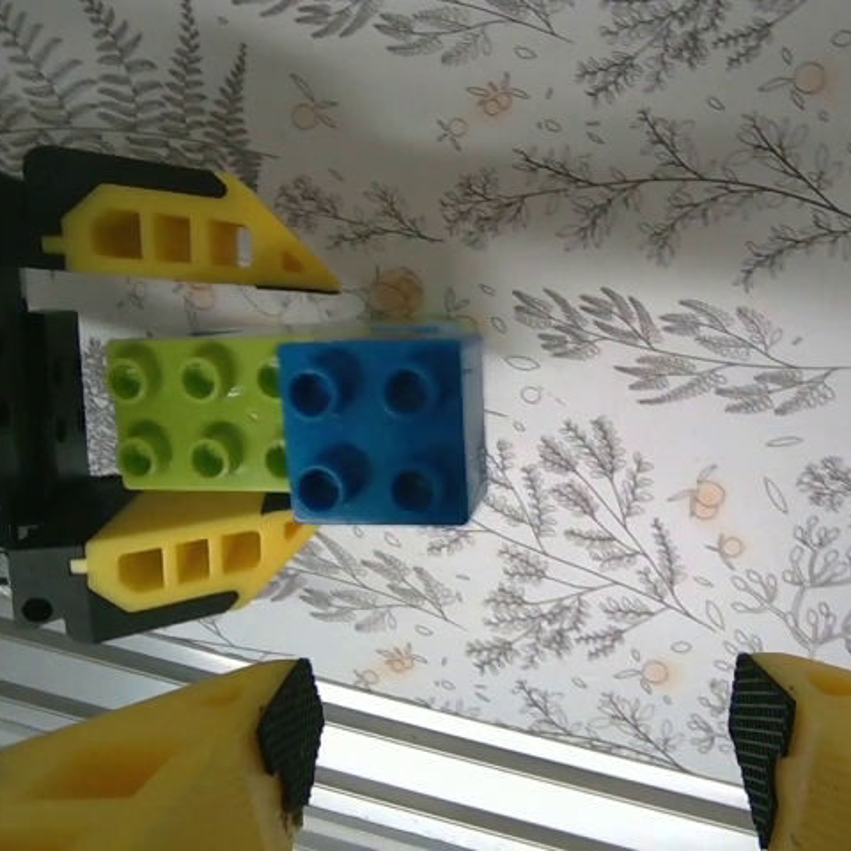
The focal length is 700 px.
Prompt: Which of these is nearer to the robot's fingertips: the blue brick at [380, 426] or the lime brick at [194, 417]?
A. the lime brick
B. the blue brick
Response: B

